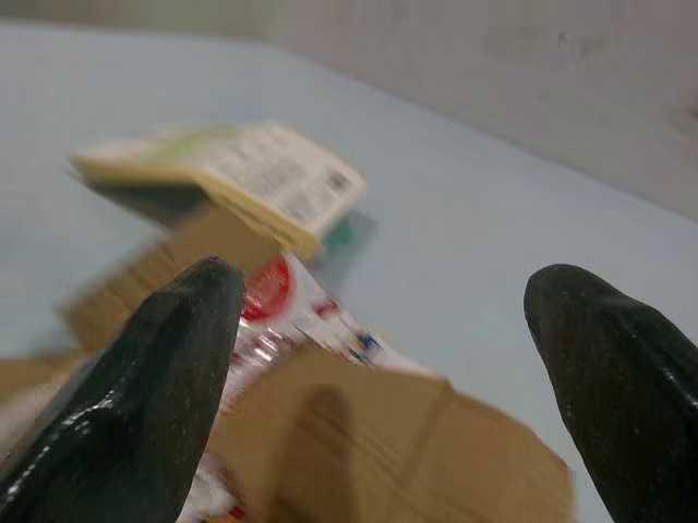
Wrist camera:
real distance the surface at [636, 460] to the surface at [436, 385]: 0.109 m
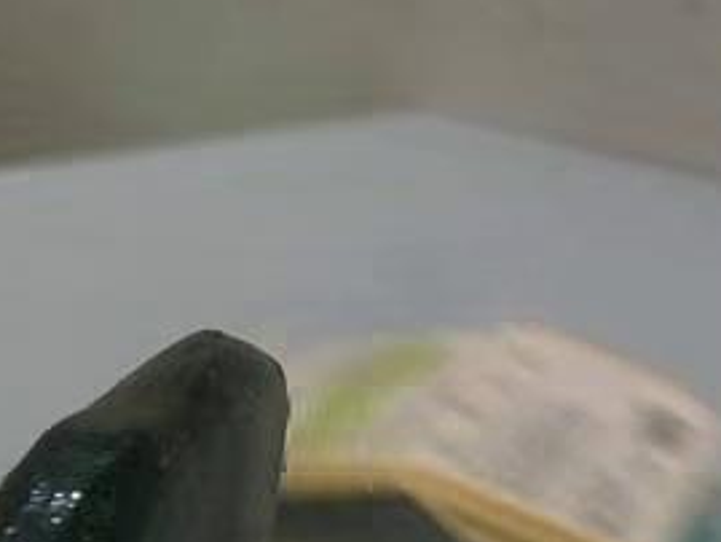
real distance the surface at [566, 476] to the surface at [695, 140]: 0.616 m
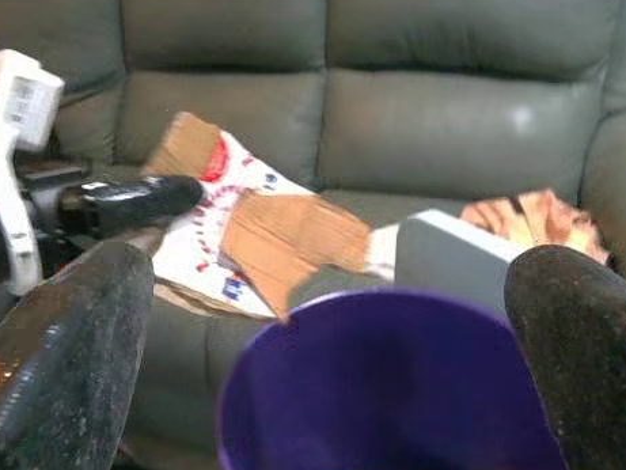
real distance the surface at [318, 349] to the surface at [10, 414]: 0.516 m
